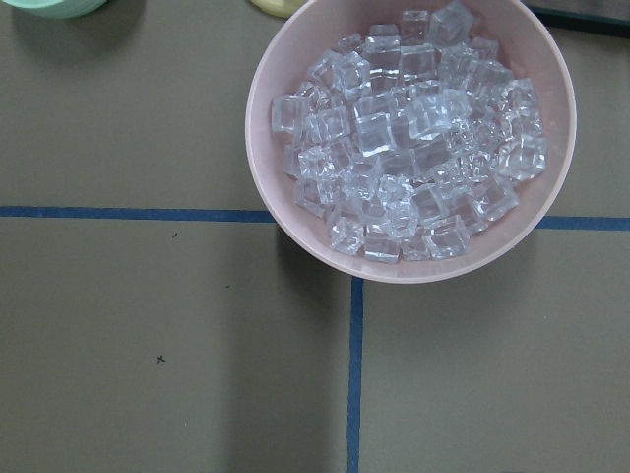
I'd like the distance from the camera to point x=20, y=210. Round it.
about 42 centimeters

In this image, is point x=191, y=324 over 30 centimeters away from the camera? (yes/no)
yes

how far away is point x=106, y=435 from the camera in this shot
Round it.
about 39 centimeters

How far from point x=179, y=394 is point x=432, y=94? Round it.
about 31 centimeters

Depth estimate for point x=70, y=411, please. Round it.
about 40 centimeters

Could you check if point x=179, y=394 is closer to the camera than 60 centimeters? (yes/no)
yes

